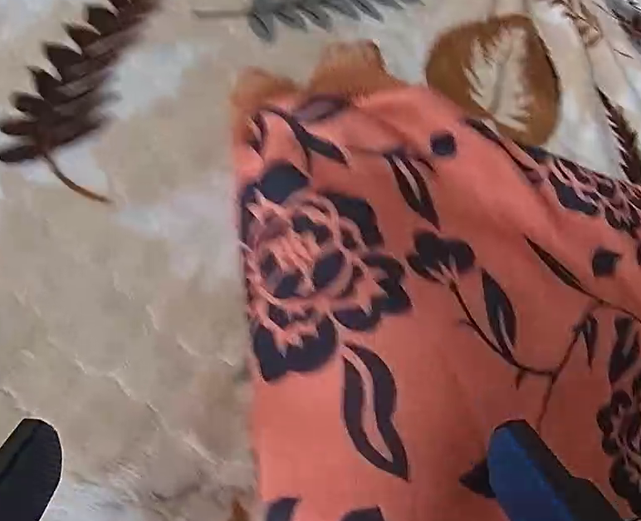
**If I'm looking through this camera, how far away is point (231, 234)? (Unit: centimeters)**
Approx. 21.5 cm

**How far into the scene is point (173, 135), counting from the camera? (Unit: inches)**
Approx. 9.1 in

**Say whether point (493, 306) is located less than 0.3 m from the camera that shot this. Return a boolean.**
True

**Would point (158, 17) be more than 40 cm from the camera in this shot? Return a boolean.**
False

